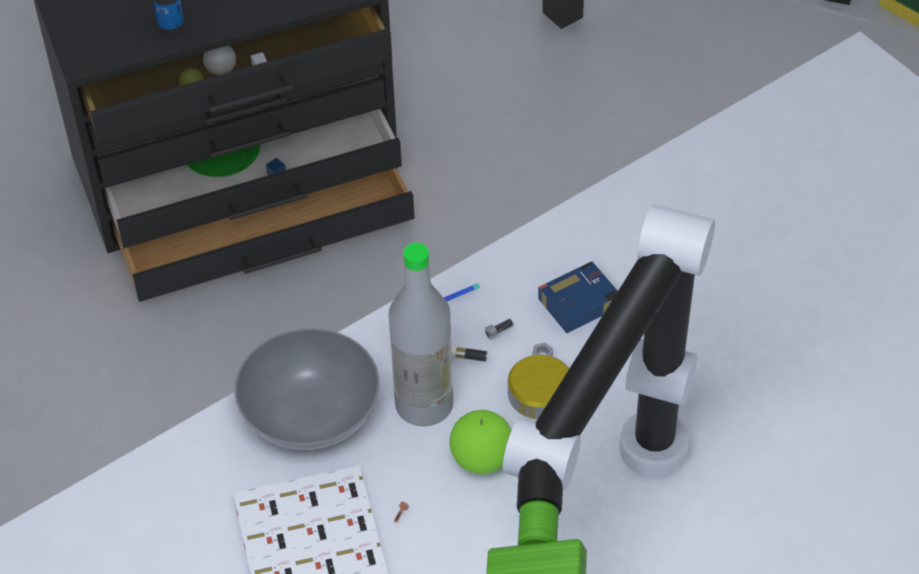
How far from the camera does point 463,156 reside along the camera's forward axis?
3786 millimetres

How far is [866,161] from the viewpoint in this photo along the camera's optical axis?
9.247 ft

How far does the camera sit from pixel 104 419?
3403mm

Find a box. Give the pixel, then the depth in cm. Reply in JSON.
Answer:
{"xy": [577, 296], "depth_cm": 263.4}

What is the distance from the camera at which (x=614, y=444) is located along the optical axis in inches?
98.90

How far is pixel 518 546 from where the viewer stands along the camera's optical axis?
2.15 meters

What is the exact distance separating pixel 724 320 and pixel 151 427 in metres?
1.18

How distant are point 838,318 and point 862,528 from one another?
0.33 m

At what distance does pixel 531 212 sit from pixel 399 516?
1338 millimetres

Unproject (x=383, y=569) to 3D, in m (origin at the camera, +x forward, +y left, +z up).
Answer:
(2.379, 0.092, -0.342)

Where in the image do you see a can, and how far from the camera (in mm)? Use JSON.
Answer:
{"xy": [534, 383], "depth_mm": 2533}

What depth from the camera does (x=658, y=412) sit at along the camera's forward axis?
2.40 meters

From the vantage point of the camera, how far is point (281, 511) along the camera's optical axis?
7.988 ft

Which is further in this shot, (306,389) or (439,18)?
(439,18)

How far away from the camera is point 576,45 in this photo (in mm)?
3976

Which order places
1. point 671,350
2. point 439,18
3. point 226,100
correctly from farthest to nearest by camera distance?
1. point 439,18
2. point 226,100
3. point 671,350

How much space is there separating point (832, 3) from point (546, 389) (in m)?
1.78

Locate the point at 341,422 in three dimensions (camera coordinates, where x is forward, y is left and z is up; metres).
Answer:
(2.535, 0.152, -0.174)
